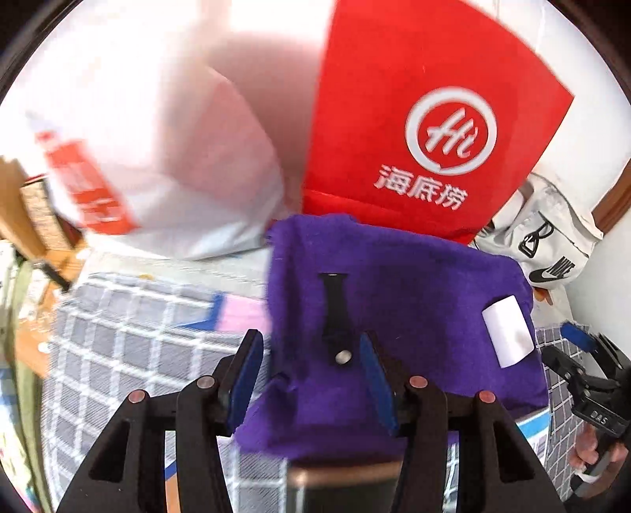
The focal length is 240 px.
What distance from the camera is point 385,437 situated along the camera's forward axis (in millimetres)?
161

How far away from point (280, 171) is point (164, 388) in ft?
0.759

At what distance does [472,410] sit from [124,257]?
0.310 m

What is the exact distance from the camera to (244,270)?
0.770 ft

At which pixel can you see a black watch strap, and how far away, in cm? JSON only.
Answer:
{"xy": [334, 316], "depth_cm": 22.1}

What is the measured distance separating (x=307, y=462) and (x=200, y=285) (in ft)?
0.587

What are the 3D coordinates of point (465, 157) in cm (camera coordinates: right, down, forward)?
(13.4, -10.2, 16.2)

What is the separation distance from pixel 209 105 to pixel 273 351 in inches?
6.72

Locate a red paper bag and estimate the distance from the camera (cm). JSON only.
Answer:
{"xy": [426, 109], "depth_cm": 13.5}

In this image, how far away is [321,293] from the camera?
230 millimetres

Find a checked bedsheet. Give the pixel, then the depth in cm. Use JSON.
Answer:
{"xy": [130, 336], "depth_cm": 17.9}

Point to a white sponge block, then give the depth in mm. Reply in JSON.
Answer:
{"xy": [508, 330], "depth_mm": 210}

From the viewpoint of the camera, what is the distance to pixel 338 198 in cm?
23.4

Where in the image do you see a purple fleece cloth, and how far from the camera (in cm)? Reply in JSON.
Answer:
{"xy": [402, 316], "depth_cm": 23.2}

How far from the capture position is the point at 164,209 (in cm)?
13.4

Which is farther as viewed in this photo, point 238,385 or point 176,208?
point 176,208

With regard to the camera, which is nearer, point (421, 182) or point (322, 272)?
point (421, 182)

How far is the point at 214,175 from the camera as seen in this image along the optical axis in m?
0.143

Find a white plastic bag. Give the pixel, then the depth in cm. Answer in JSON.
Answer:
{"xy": [158, 158], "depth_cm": 9.6}

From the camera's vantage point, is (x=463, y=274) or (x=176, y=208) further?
(x=463, y=274)

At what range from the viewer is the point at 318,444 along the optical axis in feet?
0.479

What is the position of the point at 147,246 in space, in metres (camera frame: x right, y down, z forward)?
(-0.144, -0.024, 0.177)

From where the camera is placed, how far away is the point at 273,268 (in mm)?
201
